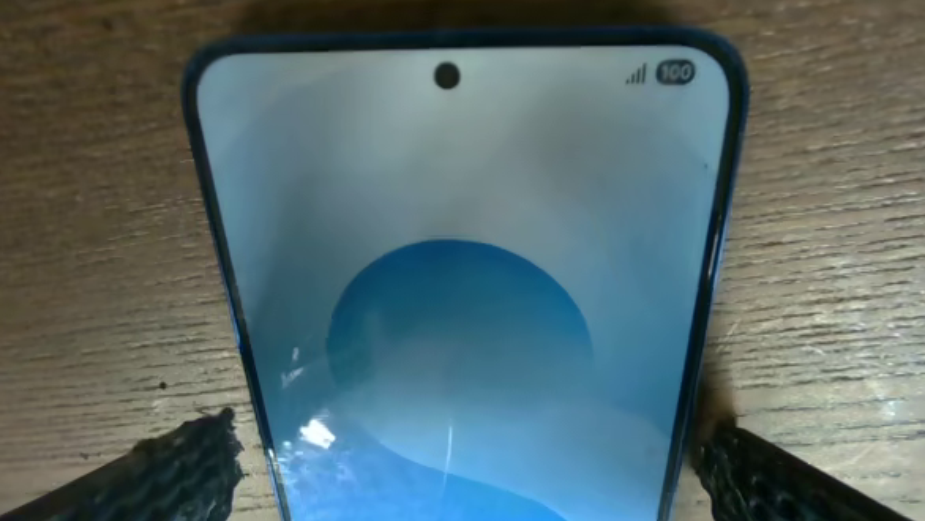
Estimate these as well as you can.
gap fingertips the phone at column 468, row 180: 5.1 centimetres
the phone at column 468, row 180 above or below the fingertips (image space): above
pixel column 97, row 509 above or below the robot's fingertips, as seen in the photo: below
